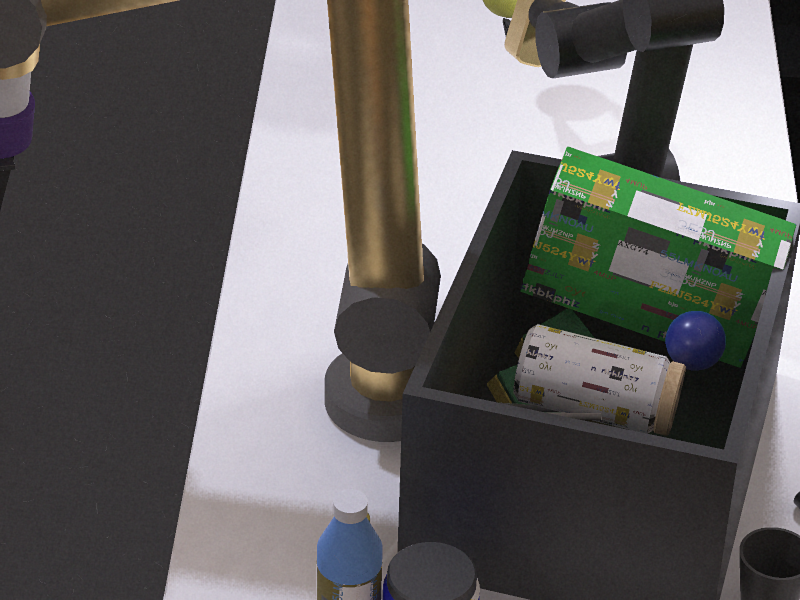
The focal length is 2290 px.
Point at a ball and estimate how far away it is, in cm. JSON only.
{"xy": [695, 340], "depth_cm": 214.1}
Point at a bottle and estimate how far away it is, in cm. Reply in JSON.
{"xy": [349, 552], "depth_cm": 198.2}
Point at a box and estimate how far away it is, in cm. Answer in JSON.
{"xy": [653, 252], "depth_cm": 222.4}
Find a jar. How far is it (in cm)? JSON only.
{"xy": [598, 380], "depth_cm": 212.4}
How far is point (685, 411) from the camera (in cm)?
235.2
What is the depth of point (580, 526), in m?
2.07
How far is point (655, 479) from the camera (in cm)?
200.6
